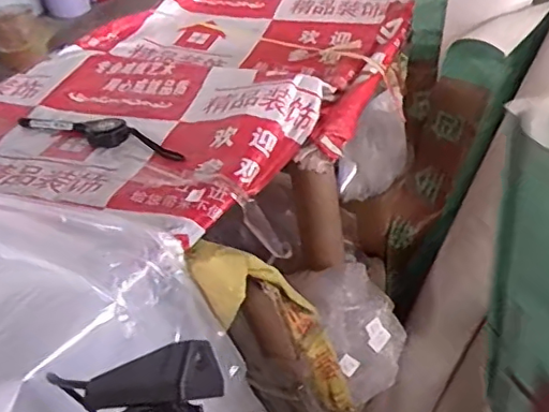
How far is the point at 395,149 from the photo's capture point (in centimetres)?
120.0

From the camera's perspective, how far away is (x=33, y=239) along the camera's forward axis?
683 mm

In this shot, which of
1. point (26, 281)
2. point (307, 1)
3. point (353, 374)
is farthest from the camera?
point (307, 1)

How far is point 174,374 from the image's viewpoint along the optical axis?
0.301 meters

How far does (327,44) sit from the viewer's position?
1.152m

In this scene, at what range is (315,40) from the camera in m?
1.164

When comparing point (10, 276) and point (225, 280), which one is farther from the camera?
point (225, 280)

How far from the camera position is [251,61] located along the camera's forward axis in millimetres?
1096

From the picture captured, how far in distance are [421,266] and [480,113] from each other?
330 millimetres

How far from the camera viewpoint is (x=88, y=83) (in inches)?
39.87

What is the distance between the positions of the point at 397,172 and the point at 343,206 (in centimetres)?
13.2

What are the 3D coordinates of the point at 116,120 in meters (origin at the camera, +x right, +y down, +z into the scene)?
(-0.224, -0.121, 0.892)

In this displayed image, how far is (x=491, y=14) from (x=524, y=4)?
2.23 inches

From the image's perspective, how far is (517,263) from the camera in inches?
25.62

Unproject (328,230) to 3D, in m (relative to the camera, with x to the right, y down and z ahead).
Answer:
(0.098, 0.044, 1.114)

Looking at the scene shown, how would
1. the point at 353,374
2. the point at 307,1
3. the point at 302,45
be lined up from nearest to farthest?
the point at 353,374
the point at 302,45
the point at 307,1

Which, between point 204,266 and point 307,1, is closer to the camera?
point 204,266

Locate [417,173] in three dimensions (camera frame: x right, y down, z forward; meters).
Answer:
(0.288, -0.066, 1.232)

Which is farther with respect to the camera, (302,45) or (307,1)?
(307,1)

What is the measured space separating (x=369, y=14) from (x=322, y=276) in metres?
0.514

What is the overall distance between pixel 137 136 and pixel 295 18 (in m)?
0.502

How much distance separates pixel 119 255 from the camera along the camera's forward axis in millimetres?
673

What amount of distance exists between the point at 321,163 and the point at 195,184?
23.7 cm
